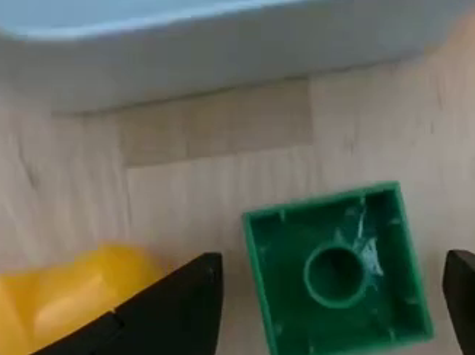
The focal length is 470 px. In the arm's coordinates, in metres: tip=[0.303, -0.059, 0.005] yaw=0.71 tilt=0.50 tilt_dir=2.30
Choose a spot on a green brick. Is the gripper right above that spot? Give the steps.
Green brick: pixel (335, 274)
Where the gripper would land: (331, 270)
Error right in the picture: about 0.001 m
Error up in the picture: about -0.001 m
Picture right, in the arm's axes = (cos(yaw), sin(yaw)) = (cos(0.71), sin(0.71)) = (0.758, 0.652)
Picture up, in the arm's axes = (-sin(yaw), cos(yaw)) = (-0.652, 0.758)
Move = error right * picture right + error up * picture up = 0.001 * (0.758, 0.652) + (-0.001) * (-0.652, 0.758) = (0.001, 0.000) m
Goal = tip + move = (0.303, -0.059) + (0.001, 0.000) = (0.304, -0.059) m
Distance to move = sqrt(0.001^2 + 0.000^2) = 0.001 m
Lined up (within 0.02 m)? 0.001 < 0.02, so yes
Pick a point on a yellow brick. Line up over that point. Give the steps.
Yellow brick: pixel (8, 310)
Where the gripper would land: (331, 270)
Error right in the picture: about -0.057 m
Error up in the picture: about -0.006 m
Picture right, in the arm's axes = (cos(yaw), sin(yaw)) = (cos(0.71), sin(0.71)) = (0.758, 0.652)
Picture up, in the arm's axes = (-sin(yaw), cos(yaw)) = (-0.652, 0.758)
Move = error right * picture right + error up * picture up = -0.057 * (0.758, 0.652) + (-0.006) * (-0.652, 0.758) = (-0.039, -0.042) m
Goal = tip + move = (0.303, -0.059) + (-0.039, -0.042) = (0.264, -0.101) m
Distance to move = sqrt((-0.039)^2 + (-0.042)^2) = 0.057 m
Lined up before moving (within 0.02 m)? 0.057 >= 0.02, so no
